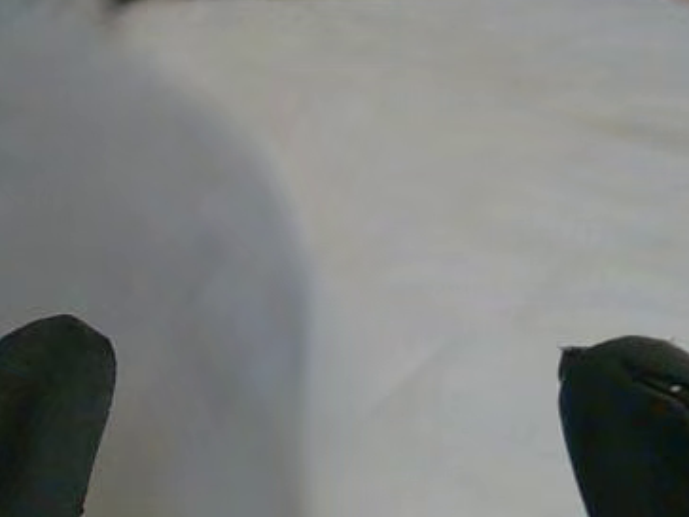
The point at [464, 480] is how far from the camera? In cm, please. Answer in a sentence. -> The camera sees the point at [464, 480] at a depth of 35.0 cm.
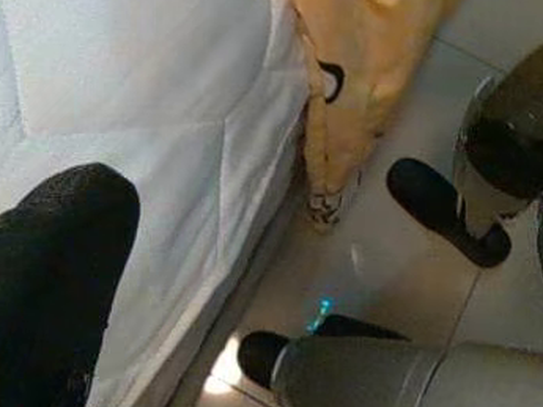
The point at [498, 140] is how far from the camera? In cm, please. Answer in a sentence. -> The camera sees the point at [498, 140] at a depth of 50.1 cm.
